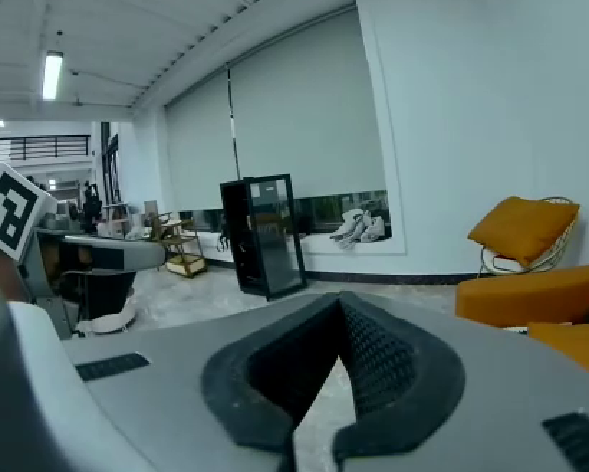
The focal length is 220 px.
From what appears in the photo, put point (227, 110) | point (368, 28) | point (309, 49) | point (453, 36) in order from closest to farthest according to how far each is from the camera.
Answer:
1. point (453, 36)
2. point (368, 28)
3. point (309, 49)
4. point (227, 110)

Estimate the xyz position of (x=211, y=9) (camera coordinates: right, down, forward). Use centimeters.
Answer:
(-100.3, -219.3, 147.7)

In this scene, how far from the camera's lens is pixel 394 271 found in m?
1.653

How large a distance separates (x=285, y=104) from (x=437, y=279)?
2.062 metres

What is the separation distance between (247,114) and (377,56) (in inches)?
58.49

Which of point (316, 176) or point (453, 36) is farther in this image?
point (316, 176)

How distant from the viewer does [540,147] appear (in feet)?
2.510

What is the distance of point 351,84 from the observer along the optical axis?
1465 millimetres

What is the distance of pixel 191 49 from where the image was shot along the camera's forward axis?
206.6cm

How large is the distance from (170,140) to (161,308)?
2492 mm

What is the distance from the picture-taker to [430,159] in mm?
1233

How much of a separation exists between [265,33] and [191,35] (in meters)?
0.970

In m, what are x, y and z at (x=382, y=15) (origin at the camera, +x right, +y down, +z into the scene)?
(0.609, -1.658, 1.026)

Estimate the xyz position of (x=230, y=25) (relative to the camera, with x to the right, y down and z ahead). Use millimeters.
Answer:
(-817, -2146, 1662)

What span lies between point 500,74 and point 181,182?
12.665 ft

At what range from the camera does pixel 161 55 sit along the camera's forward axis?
82.76 inches

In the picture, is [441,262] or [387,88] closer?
[387,88]

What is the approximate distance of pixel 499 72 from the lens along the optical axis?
0.753 m

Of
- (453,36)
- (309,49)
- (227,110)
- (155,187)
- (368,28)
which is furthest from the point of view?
(155,187)

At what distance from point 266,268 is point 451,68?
2.060m

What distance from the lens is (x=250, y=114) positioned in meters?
2.124

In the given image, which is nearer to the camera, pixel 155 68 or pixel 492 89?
pixel 492 89

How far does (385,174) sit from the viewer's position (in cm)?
145.3
